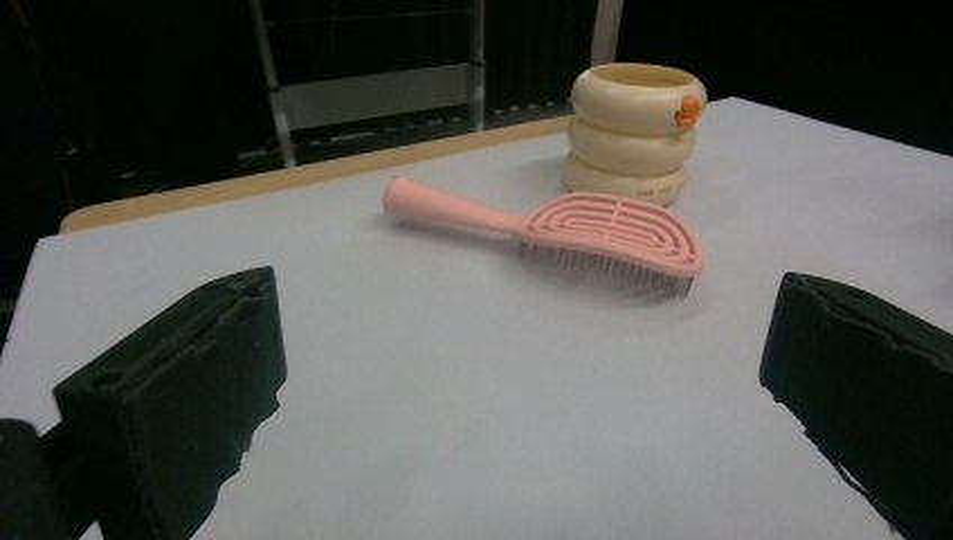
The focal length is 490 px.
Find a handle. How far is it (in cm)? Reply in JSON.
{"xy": [414, 201], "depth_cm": 35.8}
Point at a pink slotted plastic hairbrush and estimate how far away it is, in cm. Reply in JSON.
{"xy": [616, 239], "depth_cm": 30.3}
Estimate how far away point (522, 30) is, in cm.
230.2
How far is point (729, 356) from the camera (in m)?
0.267
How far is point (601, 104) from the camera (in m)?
0.367
